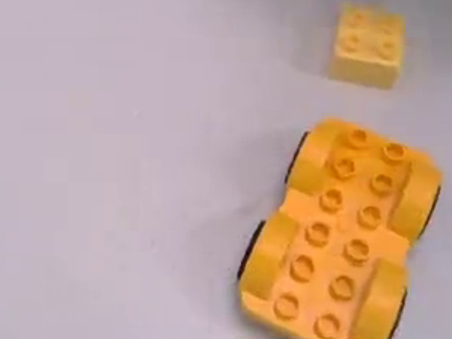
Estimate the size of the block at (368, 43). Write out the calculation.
Actual span ≈ 4.0 cm
Opposite edges: (362, 84), (375, 8)
Apparent span = √((375 − 362)² + (84 − 8)²) = 77 px
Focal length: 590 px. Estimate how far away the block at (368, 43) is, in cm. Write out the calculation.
Distance from the camera = focal length × actual span ÷ apparent span = 590 × 4.0 ÷ 77 = 30.6 cm
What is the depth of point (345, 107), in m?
0.293
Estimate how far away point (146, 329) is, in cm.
23.7
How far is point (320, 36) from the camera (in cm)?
32.0
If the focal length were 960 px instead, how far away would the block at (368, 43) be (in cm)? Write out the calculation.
Distance from the camera = focal length × actual span ÷ apparent span = 960 × 4.0 ÷ 77 = 49.9 cm
